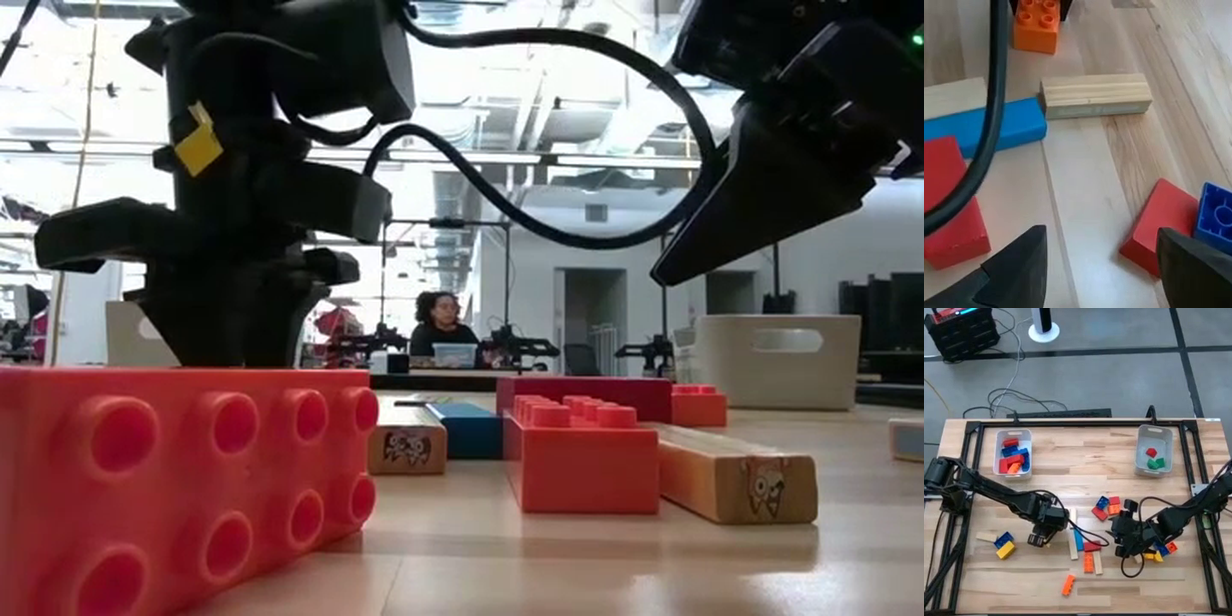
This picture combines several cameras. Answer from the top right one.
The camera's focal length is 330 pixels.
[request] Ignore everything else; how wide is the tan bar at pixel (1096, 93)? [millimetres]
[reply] 28
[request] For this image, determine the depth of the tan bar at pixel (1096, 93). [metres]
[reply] 0.220
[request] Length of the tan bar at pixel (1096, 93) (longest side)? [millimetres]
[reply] 76
